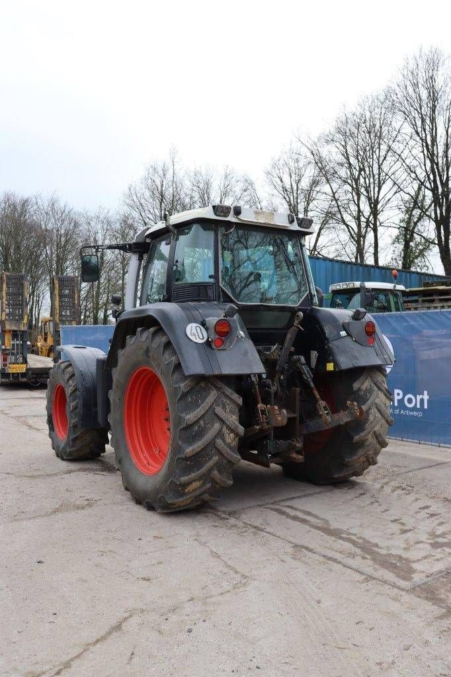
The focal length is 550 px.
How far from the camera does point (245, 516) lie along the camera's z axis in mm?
4258

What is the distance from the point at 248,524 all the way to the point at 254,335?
164cm

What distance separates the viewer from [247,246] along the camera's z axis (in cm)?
484

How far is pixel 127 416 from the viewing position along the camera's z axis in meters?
4.97

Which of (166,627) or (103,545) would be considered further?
(103,545)

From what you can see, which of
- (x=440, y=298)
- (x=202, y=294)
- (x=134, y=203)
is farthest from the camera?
(x=134, y=203)

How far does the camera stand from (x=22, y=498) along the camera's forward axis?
4.91m

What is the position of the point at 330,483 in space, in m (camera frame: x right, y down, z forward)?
(0.99, 1.36, 5.12)

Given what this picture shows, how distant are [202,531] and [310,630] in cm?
143

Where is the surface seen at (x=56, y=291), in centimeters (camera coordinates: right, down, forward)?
(-551, -152, 1780)

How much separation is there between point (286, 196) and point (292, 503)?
3021cm

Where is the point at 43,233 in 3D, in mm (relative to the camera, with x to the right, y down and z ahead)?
(-12191, -7084, 36656)

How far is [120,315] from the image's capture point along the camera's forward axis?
5.23 m

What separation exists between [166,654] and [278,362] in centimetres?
263

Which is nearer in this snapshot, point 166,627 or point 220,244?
point 166,627

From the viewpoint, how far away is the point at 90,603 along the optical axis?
2.92 metres

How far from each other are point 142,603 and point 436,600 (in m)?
1.57

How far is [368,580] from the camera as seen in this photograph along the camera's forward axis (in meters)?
3.15

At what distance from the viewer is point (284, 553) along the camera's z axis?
353cm

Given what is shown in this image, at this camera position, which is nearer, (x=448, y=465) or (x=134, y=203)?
(x=448, y=465)

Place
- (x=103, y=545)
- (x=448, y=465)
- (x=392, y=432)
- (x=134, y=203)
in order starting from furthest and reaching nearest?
(x=134, y=203), (x=392, y=432), (x=448, y=465), (x=103, y=545)

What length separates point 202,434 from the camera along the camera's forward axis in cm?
400

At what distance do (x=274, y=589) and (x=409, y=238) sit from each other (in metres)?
25.8
